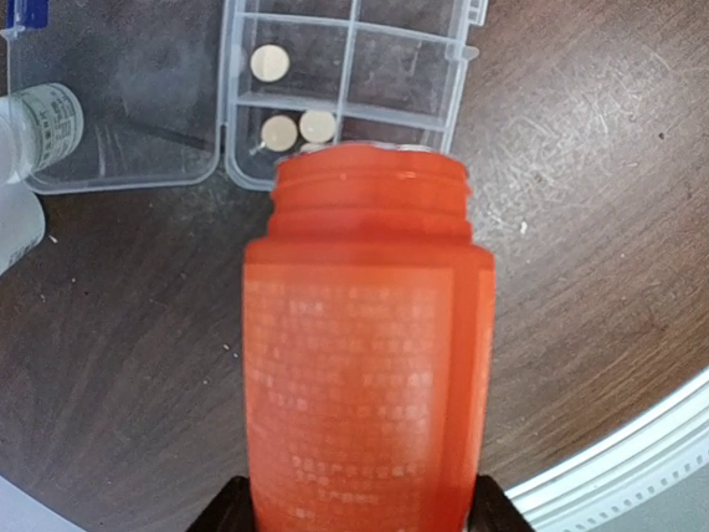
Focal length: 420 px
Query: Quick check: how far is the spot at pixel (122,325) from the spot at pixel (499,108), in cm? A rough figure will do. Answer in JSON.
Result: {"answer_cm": 18}
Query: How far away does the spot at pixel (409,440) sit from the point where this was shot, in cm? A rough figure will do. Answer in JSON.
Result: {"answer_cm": 6}
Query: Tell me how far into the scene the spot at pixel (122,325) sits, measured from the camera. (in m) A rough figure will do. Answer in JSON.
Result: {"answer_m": 0.17}
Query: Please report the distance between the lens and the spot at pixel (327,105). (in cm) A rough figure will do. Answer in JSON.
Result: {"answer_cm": 12}
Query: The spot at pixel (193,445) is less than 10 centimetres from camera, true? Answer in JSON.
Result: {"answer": false}
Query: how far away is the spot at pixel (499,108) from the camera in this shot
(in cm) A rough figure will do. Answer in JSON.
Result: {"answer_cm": 12}
